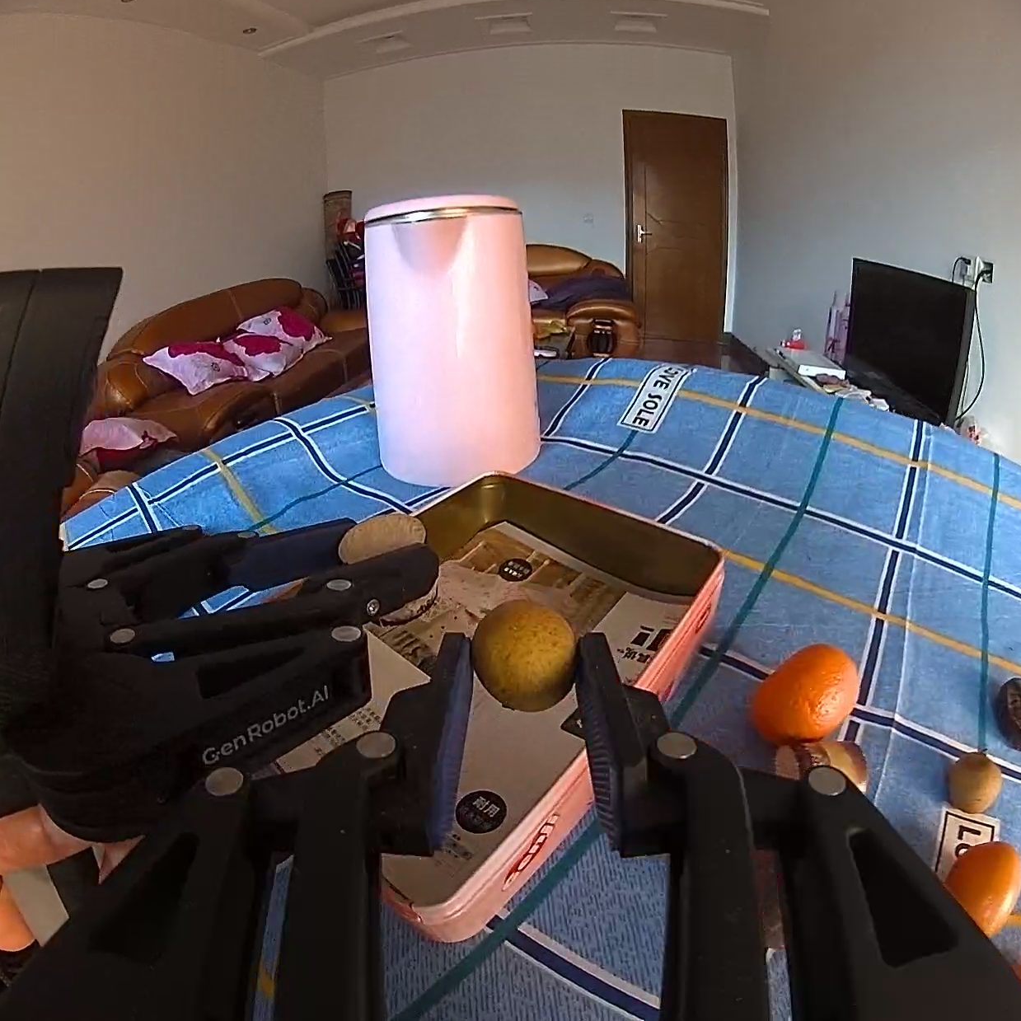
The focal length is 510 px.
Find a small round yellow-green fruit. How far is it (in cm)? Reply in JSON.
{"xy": [524, 643], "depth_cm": 10.9}
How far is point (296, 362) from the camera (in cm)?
237.8
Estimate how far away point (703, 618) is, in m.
0.208
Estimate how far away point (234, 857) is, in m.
0.048
